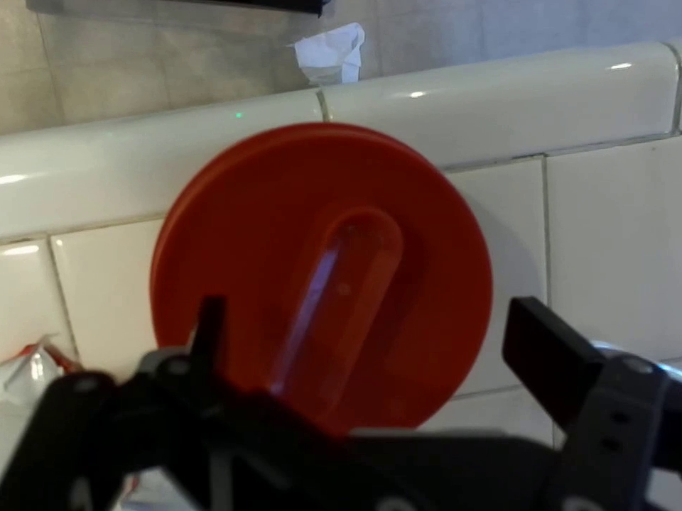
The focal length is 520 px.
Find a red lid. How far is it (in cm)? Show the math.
Position in the image: (322, 228)
Edge pixels: (181, 195), (480, 345)
Span in pixels = sqrt((480 - 181)^2 + (345 - 195)^2) = 335 px
Real span: about 11.1 cm
Depth = focal length * real span / span in pixels = 520 * 11.1 / 335 = 17.2 cm
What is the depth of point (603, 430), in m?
0.088
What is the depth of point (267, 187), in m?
0.160
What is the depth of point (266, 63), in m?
1.077
